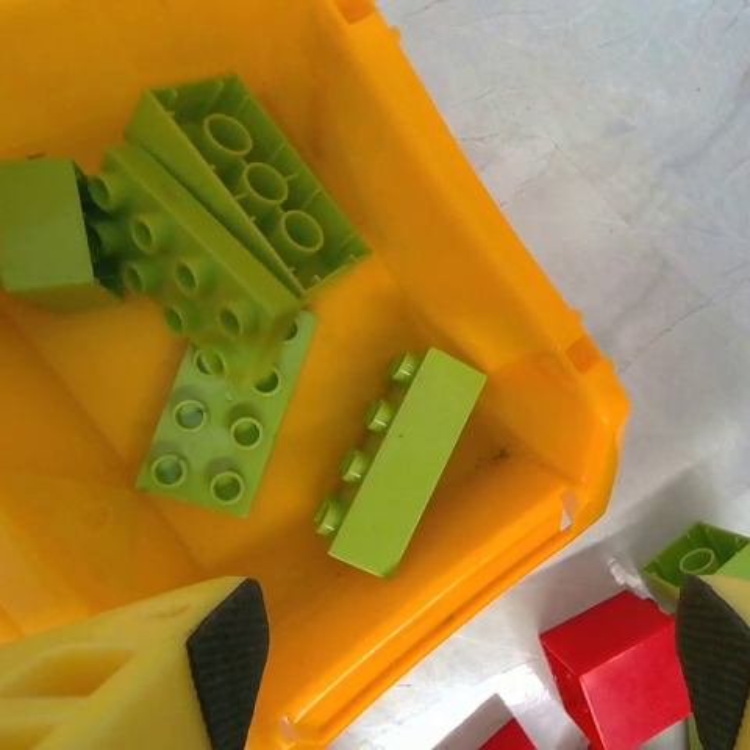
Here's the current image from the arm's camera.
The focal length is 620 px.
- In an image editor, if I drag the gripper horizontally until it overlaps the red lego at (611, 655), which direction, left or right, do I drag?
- Right
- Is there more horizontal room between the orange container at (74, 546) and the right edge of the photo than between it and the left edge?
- Yes
